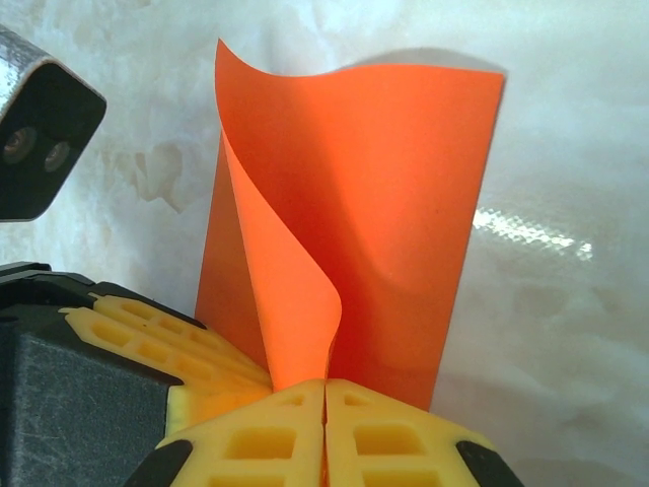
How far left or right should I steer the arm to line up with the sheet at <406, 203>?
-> right: 1.9cm
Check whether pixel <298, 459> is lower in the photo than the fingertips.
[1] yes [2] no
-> 1
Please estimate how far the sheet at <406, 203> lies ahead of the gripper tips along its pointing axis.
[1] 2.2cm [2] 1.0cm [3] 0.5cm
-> 1
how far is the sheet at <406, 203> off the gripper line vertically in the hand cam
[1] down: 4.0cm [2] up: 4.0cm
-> 2
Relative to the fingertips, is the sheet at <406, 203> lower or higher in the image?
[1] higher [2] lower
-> 1
